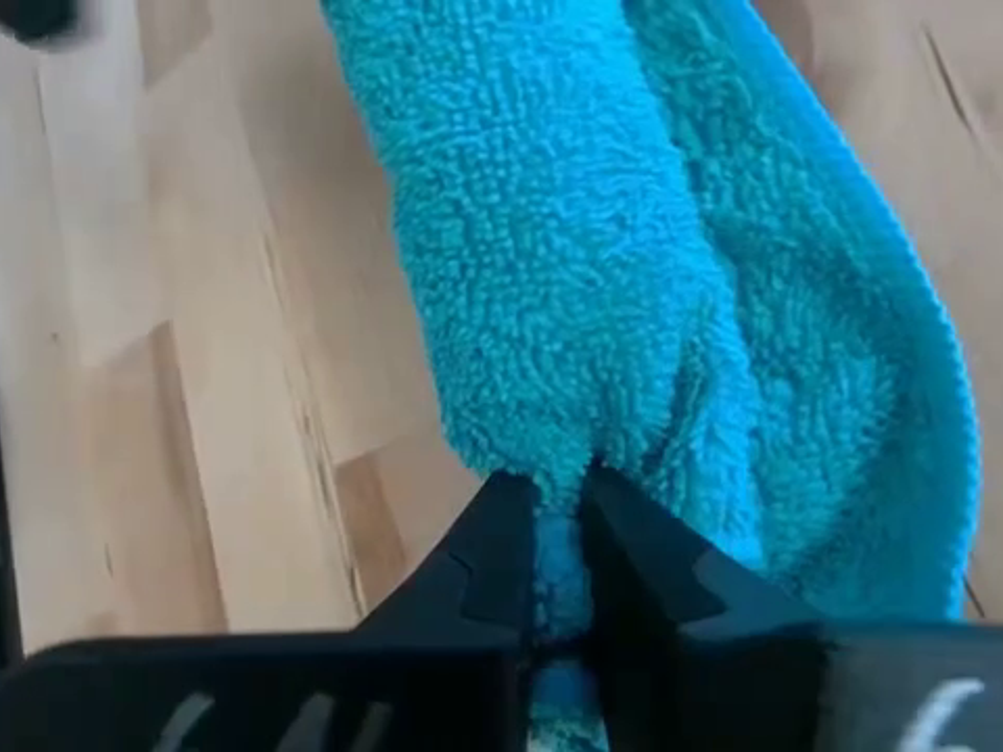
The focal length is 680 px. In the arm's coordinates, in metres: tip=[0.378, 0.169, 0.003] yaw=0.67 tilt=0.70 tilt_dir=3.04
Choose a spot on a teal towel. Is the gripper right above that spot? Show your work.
Teal towel: pixel (619, 452)
Where the gripper would land: (567, 491)
Gap right in the picture ≈ 0.013 m
Gap up in the picture ≈ 0.006 m
Picture right, in the arm's axes = (cos(yaw), sin(yaw)) = (cos(0.67), sin(0.67)) = (0.784, 0.621)
Picture up, in the arm's axes = (-sin(yaw), cos(yaw)) = (-0.621, 0.784)
Move = gap right × picture right + gap up × picture up = 0.013 × (0.784, 0.621) + 0.006 × (-0.621, 0.784) = (0.006, 0.013) m
New position = tip + move = (0.378, 0.169) + (0.006, 0.013) = (0.384, 0.182) m
Length of the move = √(0.006² + 0.013²) = 0.014 m
Lined up (within 0.02 m)? 0.014 < 0.02, so yes
